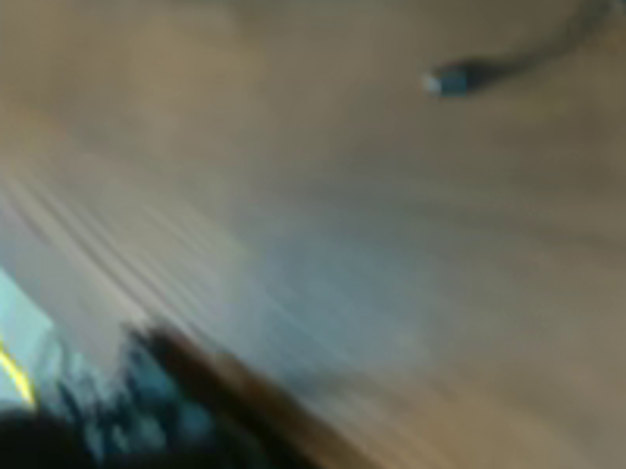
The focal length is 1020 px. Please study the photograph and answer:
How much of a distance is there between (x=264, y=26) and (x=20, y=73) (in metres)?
0.375

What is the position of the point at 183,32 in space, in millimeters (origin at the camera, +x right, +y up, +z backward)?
(-79, 126, -636)

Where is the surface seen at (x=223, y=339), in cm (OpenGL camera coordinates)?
(-4.8, -5.7, -59.7)

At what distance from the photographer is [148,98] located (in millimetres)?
676

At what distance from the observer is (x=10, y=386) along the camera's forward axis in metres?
3.182

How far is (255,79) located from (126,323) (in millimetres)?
214

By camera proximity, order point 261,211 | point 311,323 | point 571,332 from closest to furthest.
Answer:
point 571,332 → point 311,323 → point 261,211

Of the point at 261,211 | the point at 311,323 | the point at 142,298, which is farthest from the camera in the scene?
the point at 142,298

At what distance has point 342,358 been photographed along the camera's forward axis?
1.648ft

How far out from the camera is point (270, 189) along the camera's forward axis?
0.555m

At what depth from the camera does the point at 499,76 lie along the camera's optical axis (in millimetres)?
409

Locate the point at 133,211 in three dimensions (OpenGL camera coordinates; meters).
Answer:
(-0.115, 0.017, -0.693)

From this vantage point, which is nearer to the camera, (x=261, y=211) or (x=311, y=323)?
(x=311, y=323)

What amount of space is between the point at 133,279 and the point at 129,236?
0.029 m

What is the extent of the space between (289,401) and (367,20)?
20.0cm

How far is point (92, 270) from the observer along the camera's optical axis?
744 millimetres

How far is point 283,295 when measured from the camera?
54.4 centimetres

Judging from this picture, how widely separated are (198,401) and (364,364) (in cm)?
11.9

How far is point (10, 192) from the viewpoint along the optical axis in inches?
34.77

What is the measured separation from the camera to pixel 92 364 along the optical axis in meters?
0.743

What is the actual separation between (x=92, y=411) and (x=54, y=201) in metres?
0.321

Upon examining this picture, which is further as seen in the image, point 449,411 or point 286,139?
point 286,139

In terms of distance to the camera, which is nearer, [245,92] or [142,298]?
[245,92]
